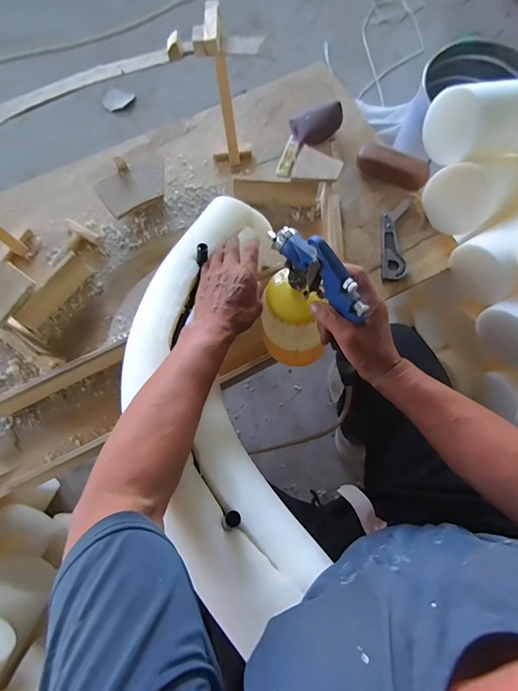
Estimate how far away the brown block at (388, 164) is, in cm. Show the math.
Opposite edges: (357, 155), (428, 178)
True size parallel to the image plane ≈ 16.6 cm
Apparent size = √((428 - 357)² + (178 - 155)²) = 75 px
Focal length ≈ 370 px
Distance from the camera = focal length × true size / apparent size = 370 × 16.6 / 75 = 81.9 cm
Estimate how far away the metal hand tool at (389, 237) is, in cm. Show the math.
Opposite edges: (402, 200), (398, 281)
True size parallel to the image plane ≈ 16.7 cm
Apparent size = √((402 - 398)² + (281 - 200)²) = 81 px
Distance from the camera = focal length × true size / apparent size = 370 × 16.7 / 81 = 76.3 cm
